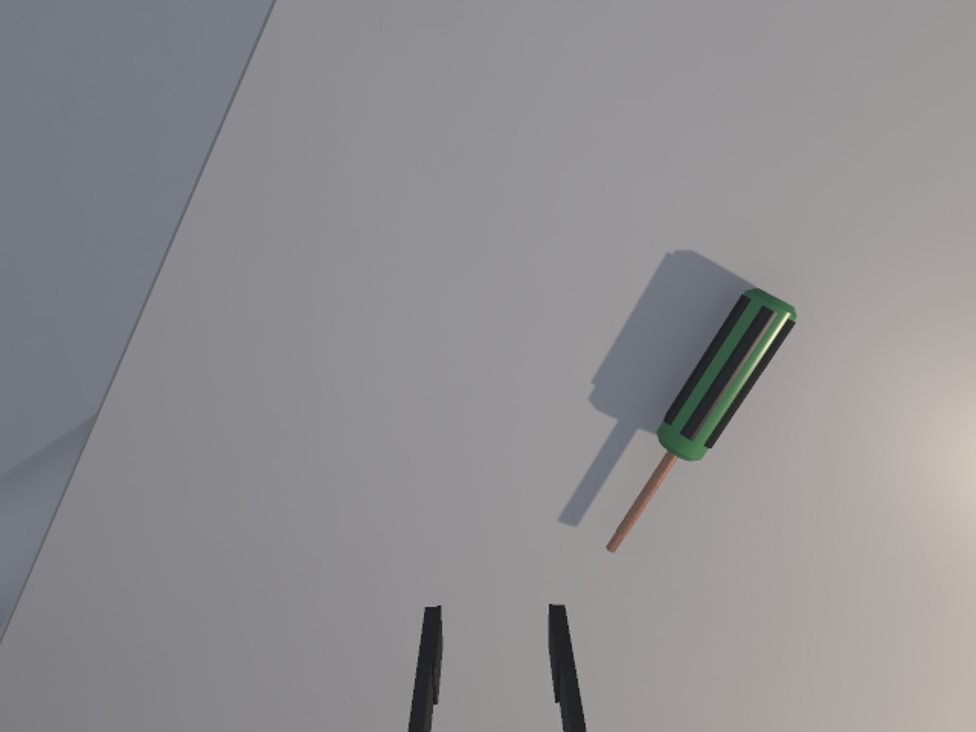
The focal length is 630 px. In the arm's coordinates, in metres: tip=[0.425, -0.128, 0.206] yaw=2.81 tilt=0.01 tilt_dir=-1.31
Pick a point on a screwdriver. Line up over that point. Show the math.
Screwdriver: pixel (715, 388)
Going straight down, the gripper lands at: (493, 431)
Gap right in the image ≈ 0.090 m
Gap up in the image ≈ 0.028 m
Image right, in the arm's axes = (cos(yaw), sin(yaw)) = (cos(2.81), sin(2.81)) = (-0.946, 0.326)
Image up, in the arm's axes = (-sin(yaw), cos(yaw)) = (-0.326, -0.946)
Move = gap right × image right + gap up × image up = 0.090 × (-0.946, 0.326) + 0.028 × (-0.326, -0.946) = (-0.094, 0.003) m
Target = tip + move = (0.425, -0.128) + (-0.094, 0.003) = (0.331, -0.125) m
Distance to move = √((-0.094)² + 0.003²) = 0.094 m
Lined up to begin with (within 0.02 m)? 0.094 ≥ 0.02, so no
